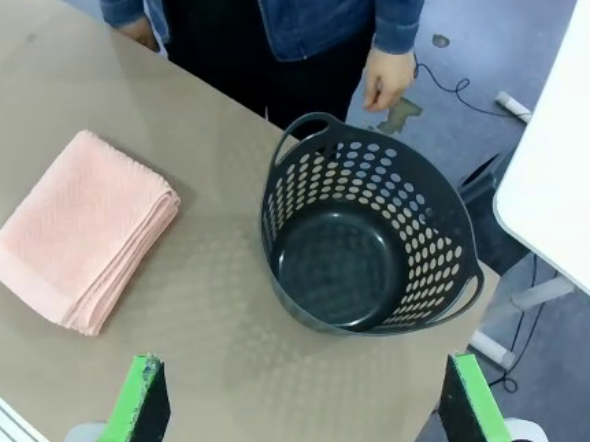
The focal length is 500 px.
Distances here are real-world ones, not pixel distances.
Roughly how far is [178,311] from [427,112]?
1563 millimetres

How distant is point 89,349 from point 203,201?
0.278 metres

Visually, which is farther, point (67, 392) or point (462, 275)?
point (67, 392)

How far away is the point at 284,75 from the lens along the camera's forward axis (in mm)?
797

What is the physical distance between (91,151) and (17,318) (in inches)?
10.79

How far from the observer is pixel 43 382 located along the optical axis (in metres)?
0.621

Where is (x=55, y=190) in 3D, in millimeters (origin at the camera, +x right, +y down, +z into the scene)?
(-349, -46, 665)

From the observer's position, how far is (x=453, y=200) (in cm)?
58.2

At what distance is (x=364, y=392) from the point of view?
0.675 meters

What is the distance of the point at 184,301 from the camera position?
68.8cm

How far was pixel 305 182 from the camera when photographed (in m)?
0.648

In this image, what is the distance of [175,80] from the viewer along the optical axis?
31.80 inches

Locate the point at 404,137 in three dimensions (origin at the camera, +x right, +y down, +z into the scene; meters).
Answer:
(0.430, -0.330, 1.898)

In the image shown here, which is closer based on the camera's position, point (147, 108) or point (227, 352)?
point (227, 352)

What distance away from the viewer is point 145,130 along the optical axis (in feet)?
2.526

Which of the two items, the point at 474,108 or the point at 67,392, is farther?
the point at 474,108

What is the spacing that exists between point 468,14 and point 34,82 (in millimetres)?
2062

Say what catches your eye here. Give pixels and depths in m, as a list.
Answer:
- basket (367,244): 0.745 m
